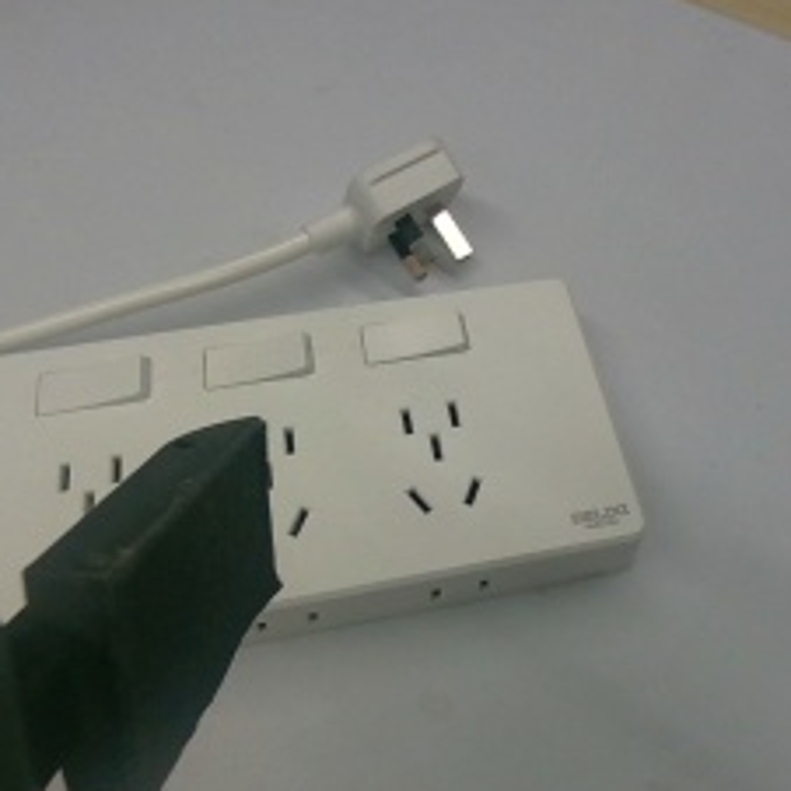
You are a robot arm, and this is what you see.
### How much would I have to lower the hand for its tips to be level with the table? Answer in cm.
9.9 cm

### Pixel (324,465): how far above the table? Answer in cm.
2.4 cm

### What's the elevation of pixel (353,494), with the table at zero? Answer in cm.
2.4 cm

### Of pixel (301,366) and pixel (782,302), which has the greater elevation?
pixel (301,366)

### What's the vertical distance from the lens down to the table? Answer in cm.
20.1 cm

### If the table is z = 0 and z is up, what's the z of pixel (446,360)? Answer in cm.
2.4 cm

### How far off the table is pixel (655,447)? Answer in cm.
0.0 cm

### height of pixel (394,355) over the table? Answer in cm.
2.5 cm

